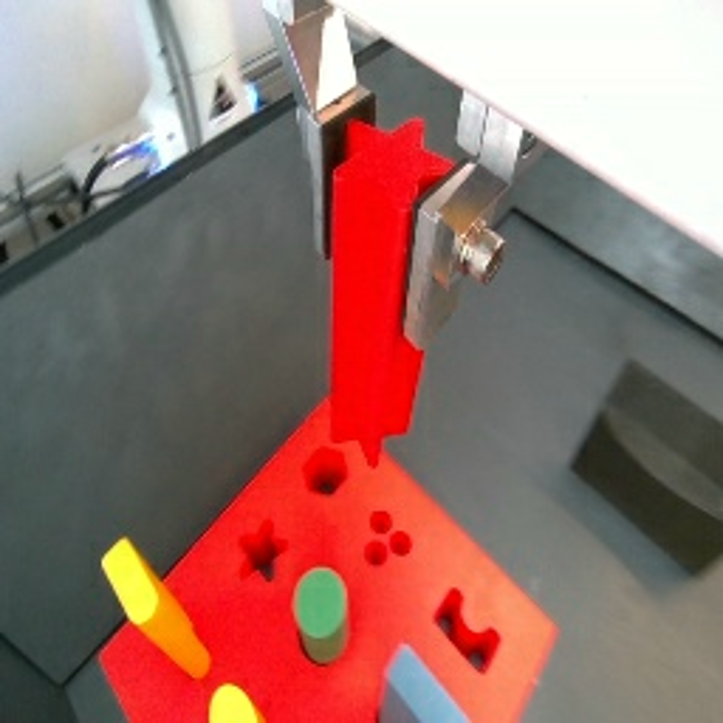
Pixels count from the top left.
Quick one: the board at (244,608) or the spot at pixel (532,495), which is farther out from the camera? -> spot at pixel (532,495)
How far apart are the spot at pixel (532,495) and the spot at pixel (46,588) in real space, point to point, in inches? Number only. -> 16.2
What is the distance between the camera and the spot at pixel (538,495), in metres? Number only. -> 0.414
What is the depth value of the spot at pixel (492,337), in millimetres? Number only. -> 510
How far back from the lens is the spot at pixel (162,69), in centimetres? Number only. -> 51.4
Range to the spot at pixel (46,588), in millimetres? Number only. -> 333
